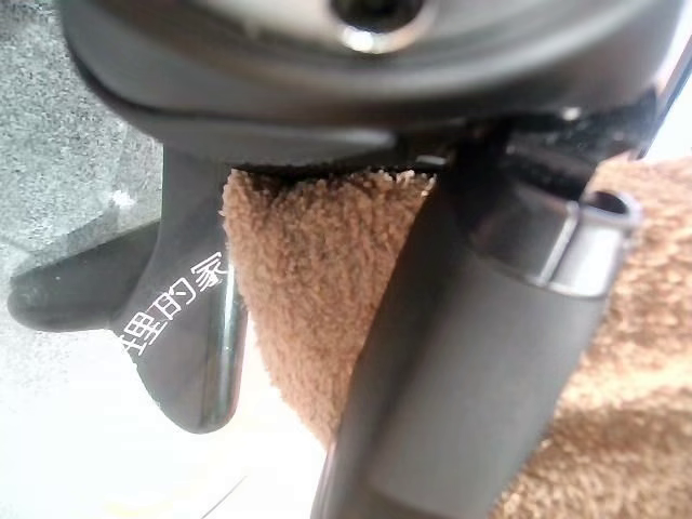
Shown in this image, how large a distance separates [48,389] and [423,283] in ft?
2.20

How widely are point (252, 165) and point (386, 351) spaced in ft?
0.20

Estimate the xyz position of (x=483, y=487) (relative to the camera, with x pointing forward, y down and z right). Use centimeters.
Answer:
(7.0, 4.5, 2.6)

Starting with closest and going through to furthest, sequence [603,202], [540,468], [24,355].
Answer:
[603,202] < [540,468] < [24,355]

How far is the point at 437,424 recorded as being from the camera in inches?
2.74

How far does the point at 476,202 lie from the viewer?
0.199 feet

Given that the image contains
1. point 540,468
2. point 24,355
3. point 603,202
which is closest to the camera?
point 603,202

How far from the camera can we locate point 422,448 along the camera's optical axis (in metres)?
0.07

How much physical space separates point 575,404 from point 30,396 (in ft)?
2.25

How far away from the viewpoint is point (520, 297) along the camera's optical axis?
62 millimetres

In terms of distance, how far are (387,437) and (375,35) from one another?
0.245 feet

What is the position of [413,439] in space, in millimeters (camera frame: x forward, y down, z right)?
(72, 36, 11)

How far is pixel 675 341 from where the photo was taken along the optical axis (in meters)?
0.08

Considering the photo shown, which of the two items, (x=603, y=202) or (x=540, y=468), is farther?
(x=540, y=468)

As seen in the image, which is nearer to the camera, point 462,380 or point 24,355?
point 462,380

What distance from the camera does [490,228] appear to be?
0.198ft

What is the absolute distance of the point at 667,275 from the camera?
78mm

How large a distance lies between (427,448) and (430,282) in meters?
0.04

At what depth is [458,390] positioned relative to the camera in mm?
67

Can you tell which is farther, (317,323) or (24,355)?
(24,355)

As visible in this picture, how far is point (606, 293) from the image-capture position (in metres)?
0.06

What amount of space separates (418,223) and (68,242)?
0.59m

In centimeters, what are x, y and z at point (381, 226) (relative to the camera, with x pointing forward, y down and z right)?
(8.4, -1.2, 0.5)
